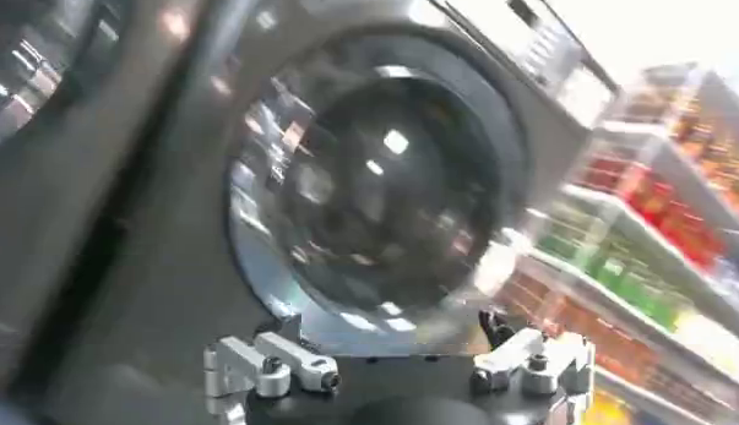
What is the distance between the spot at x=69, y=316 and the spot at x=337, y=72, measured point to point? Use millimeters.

537 millimeters.

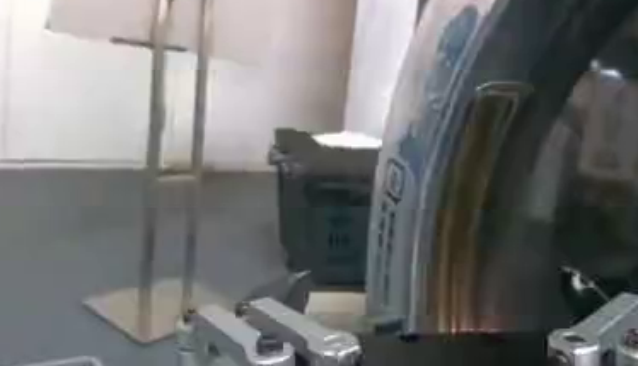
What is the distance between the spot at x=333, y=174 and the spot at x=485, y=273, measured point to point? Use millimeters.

1243 millimeters.

